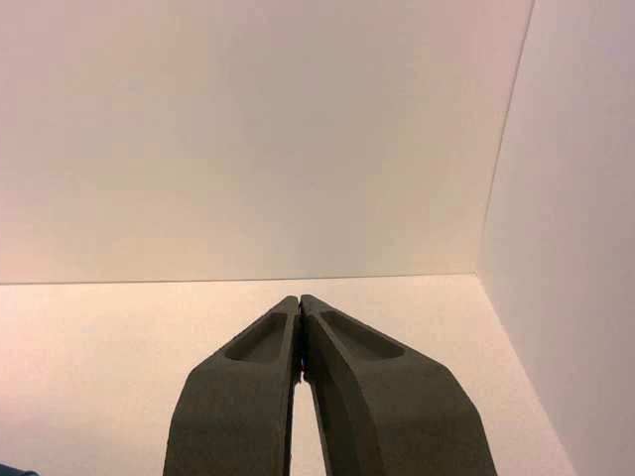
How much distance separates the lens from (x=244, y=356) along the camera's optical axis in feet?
0.299

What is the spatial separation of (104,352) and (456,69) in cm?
60.9

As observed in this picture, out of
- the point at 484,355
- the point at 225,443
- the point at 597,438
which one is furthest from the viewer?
the point at 484,355

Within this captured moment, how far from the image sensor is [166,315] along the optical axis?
63.1 centimetres

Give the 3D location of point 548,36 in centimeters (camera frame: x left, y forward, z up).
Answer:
(-26.3, 50.8, 23.3)

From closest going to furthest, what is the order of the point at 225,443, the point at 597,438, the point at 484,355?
the point at 225,443, the point at 597,438, the point at 484,355

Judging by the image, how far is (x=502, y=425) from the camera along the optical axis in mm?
487

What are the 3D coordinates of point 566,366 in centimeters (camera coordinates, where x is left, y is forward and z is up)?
(-26.7, 48.3, -13.9)

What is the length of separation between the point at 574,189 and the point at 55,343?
0.696 metres

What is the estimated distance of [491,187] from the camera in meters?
0.641

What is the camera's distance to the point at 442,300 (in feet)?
2.150

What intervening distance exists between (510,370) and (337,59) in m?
0.446

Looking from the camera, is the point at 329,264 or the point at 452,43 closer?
the point at 452,43

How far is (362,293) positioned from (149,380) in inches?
13.21

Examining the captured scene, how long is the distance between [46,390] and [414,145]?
59.2cm

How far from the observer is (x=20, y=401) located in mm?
503

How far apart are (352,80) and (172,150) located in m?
0.266

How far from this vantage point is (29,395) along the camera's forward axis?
1.676 feet

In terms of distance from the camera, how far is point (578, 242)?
18.27 inches

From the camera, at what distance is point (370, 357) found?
0.093 meters

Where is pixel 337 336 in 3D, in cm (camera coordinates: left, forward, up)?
(-0.5, 10.4, -2.4)

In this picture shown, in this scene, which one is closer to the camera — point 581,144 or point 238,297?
point 581,144
